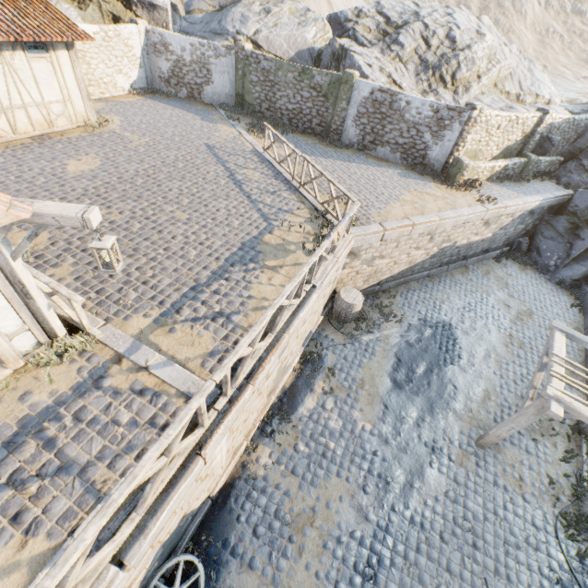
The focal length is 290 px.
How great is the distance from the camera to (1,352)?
15.6 ft

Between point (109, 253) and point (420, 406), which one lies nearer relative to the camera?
point (109, 253)

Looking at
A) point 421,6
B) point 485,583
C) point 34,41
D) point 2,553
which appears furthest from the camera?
point 421,6

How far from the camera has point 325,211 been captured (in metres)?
10.3

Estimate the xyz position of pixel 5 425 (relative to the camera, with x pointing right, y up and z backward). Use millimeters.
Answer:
(-4411, -2003, -4498)

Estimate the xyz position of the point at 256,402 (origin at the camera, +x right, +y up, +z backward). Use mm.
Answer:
(-902, -2603, -7090)

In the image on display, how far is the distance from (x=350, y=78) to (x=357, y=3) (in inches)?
2662

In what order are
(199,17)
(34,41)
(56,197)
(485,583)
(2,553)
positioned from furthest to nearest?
(199,17) → (34,41) → (56,197) → (485,583) → (2,553)

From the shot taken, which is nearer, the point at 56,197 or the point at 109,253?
the point at 109,253

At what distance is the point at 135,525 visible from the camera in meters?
3.81

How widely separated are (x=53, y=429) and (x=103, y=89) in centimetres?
1846

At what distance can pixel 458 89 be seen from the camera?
18349 mm

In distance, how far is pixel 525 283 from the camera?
1537 cm

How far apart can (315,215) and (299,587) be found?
382 inches

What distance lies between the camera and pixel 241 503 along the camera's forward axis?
22.8ft

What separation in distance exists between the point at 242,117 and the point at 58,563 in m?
19.4

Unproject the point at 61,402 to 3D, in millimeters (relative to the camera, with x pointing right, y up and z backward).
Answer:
(-3831, -1781, -4849)

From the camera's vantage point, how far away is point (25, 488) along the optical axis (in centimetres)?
401

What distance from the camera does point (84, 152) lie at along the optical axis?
11.2 metres

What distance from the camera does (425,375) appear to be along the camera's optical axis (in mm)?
10316

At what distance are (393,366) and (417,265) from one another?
5.25 m

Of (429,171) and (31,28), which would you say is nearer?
(31,28)

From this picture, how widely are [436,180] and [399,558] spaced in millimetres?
14481
